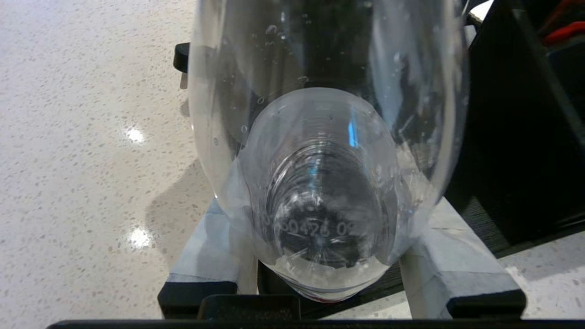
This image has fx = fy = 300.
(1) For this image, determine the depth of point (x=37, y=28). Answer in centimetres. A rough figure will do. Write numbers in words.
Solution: thirty-six centimetres
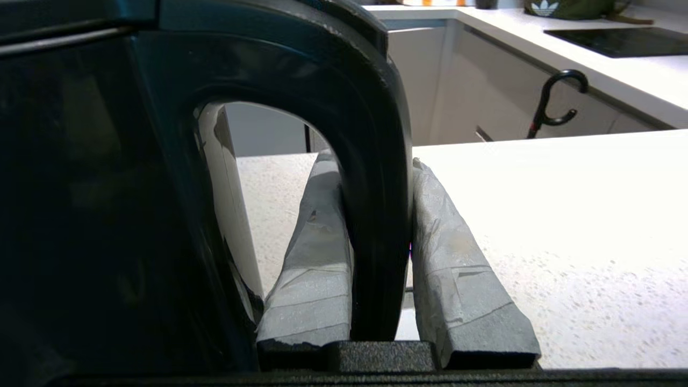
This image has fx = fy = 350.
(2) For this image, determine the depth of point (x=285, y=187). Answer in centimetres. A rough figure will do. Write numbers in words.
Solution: thirty-nine centimetres
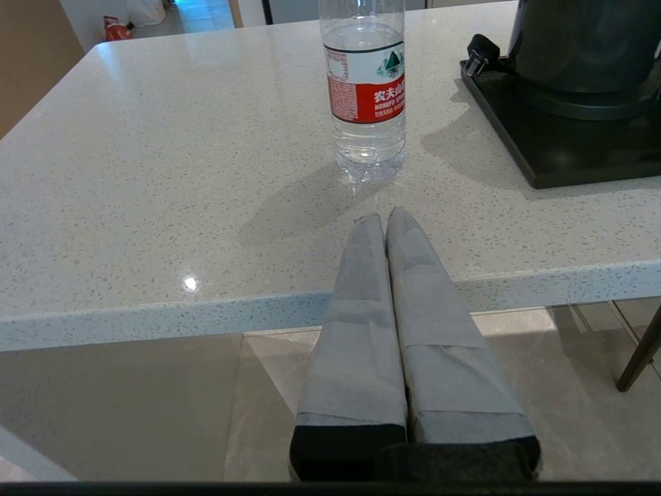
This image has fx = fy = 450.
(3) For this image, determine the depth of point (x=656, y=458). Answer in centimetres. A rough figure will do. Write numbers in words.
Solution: ninety-nine centimetres
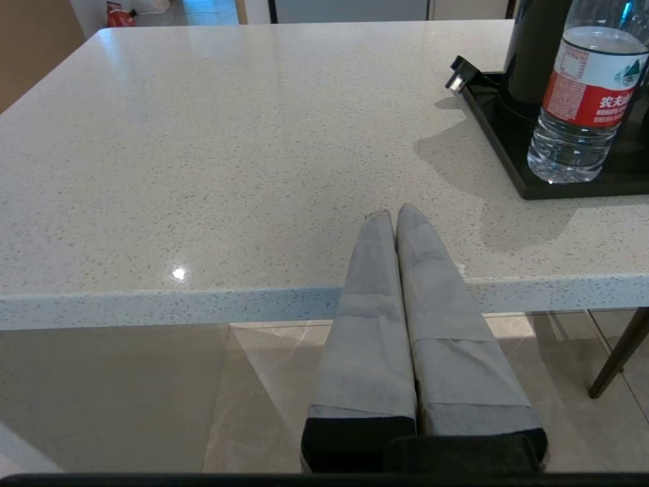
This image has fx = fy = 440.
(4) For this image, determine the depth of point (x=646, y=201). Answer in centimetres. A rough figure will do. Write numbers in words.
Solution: thirty-six centimetres
